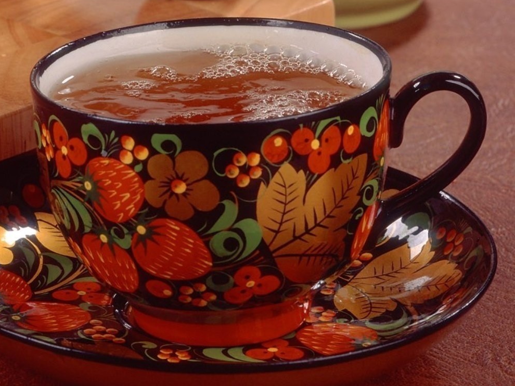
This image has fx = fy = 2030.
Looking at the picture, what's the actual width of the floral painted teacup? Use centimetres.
10.6

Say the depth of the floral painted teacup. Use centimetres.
48.5

